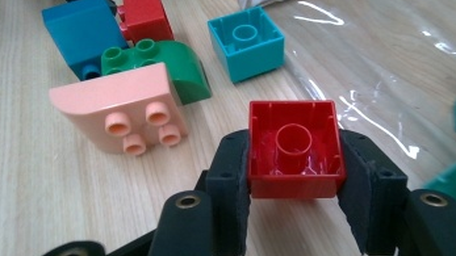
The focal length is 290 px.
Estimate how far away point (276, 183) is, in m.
0.084
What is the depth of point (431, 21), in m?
0.184
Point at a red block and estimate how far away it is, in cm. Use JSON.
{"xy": [302, 179], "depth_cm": 8.2}
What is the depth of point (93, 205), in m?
0.122
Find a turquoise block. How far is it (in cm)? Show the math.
Location: (247, 37)
Edges: (238, 12), (259, 73)
Apparent span = √((259 − 238)² + (73 − 12)²) = 65 px
Actual span ≈ 3.6 cm
Depth = focal length × actual span / apparent span = 290 × 3.6 / 65 = 16.1 cm
